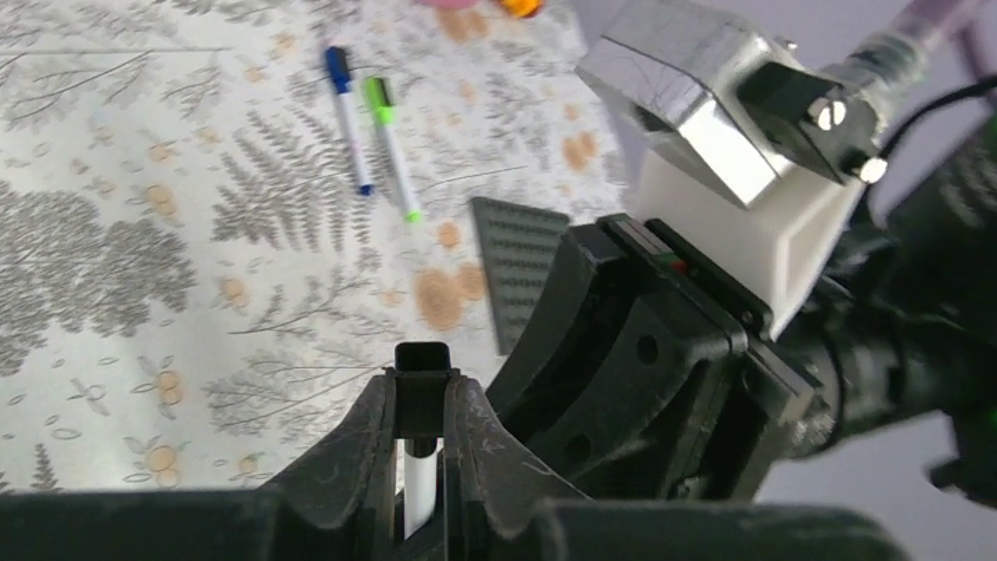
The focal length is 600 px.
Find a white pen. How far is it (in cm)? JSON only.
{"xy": [337, 57], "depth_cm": 40.0}
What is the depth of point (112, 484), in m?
0.258
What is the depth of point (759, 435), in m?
0.141
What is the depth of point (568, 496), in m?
0.079
